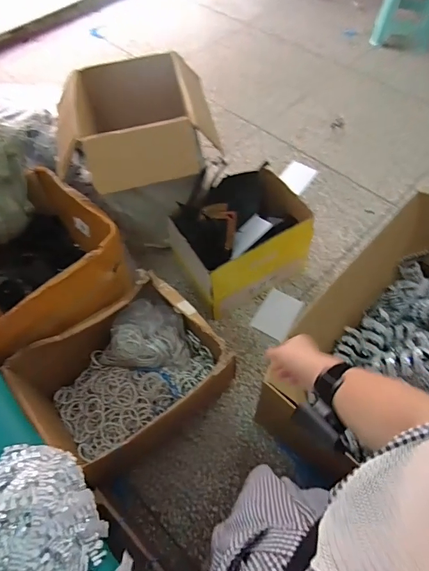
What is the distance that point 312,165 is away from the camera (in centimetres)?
191.9

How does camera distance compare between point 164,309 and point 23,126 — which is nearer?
point 164,309

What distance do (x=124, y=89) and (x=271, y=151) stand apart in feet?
2.71

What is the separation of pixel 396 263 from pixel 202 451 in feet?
2.90

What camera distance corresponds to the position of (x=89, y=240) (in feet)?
4.51

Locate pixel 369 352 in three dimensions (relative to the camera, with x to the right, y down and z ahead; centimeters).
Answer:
(46.2, 20.0, 116.7)

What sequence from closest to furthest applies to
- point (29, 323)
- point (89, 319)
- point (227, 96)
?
point (29, 323), point (89, 319), point (227, 96)

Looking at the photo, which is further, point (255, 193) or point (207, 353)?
point (255, 193)

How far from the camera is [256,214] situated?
149.3 cm

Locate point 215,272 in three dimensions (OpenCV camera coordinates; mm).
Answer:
(3, -43, 1269)

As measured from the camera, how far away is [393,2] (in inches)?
89.07

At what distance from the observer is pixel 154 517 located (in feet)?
3.81

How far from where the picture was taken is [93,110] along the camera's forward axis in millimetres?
2092

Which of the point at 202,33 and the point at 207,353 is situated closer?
the point at 207,353

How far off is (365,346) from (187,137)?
84.5 cm

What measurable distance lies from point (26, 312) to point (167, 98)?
1.46m

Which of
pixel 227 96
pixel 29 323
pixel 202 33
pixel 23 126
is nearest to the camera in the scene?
pixel 29 323

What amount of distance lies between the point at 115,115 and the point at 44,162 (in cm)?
75.9

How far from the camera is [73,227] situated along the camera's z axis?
1.39 metres

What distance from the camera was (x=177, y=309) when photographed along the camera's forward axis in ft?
3.78

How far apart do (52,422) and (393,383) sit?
103.2 cm

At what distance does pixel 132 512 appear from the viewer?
1.16 m

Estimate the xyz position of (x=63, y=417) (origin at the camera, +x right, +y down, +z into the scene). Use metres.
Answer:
(-0.482, 0.424, 1.252)
